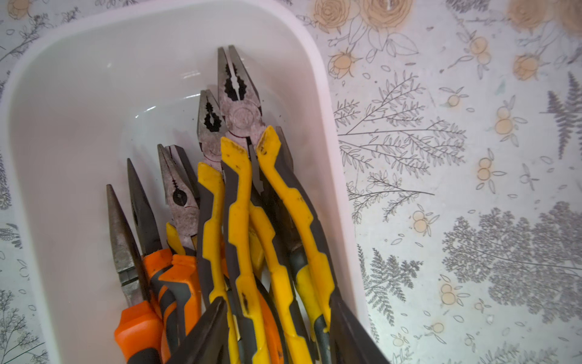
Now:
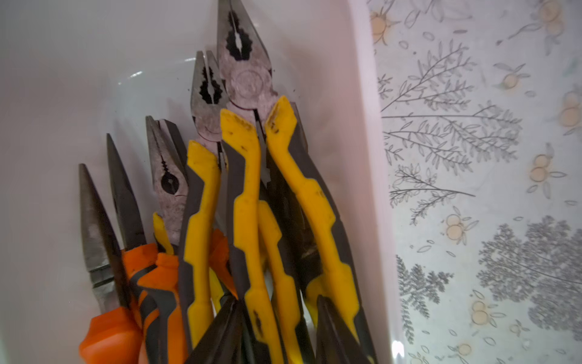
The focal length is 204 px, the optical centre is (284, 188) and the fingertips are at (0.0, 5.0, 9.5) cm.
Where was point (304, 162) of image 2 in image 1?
[287, 175]
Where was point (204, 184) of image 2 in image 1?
[213, 196]
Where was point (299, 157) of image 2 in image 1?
[283, 172]
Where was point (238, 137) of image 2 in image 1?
[234, 158]
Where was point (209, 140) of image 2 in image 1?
[214, 160]
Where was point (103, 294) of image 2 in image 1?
[129, 291]
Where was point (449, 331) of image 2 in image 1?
[423, 312]
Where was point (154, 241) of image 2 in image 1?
[167, 246]
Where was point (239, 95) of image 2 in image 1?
[235, 126]
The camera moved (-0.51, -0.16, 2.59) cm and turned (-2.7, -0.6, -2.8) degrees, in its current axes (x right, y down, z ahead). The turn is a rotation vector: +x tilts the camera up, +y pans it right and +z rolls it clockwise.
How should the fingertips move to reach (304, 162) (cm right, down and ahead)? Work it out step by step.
Same point in image 1: (287, 175)
Lens distortion: small
With the camera's turn undone = (287, 175) rotated by (2.7, 0.6, 2.8) degrees = (290, 166)
Shift in x = 290 - 304 = -14 px
Pixels from centre = 290 - 284 = 6 px
Depth = (focal length × move right - pixels from centre × move ahead) / shift = (204 × (-0.51) - 6 × 2.59) / (-14) = (-104.04 - 15.54) / (-14) = -119.58 / (-14) = 8.5 cm
Right of the camera = (x - centre x) × depth / focal length = (304 - 284) × 8.5 / 204 = 0.8 cm
Down from the camera = (y - centre y) × depth / focal length = (162 - 188) × 8.5 / 204 = -1.1 cm
Offset = (right, down, depth) - fingertips = (0.8, -1.1, 8.5) - (0.0, 5.0, 9.5) = (0.8, -6.1, -1.0) cm
Between the fingers? no
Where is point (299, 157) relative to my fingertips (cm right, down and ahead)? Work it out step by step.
Same point in image 1: (283, 172)
Lens distortion: small
With the camera's turn undone = (283, 172) rotated by (2.7, 0.6, 2.8) degrees = (286, 162)
Shift in x = 286 - 299 = -13 px
Pixels from centre = 286 - 284 = 2 px
Depth = (focal length × move right - pixels from centre × move ahead) / shift = (204 × (-0.51) - 2 × 2.59) / (-13) = (-104.04 - 5.18) / (-13) = -109.22 / (-13) = 8.4 cm
Right of the camera = (x - centre x) × depth / focal length = (299 - 284) × 8.4 / 204 = 0.6 cm
Down from the camera = (y - centre y) × depth / focal length = (157 - 188) × 8.4 / 204 = -1.3 cm
Offset = (right, down, depth) - fingertips = (0.6, -1.3, 8.4) - (0.0, 5.0, 9.5) = (0.6, -6.3, -1.1) cm
Between the fingers? no
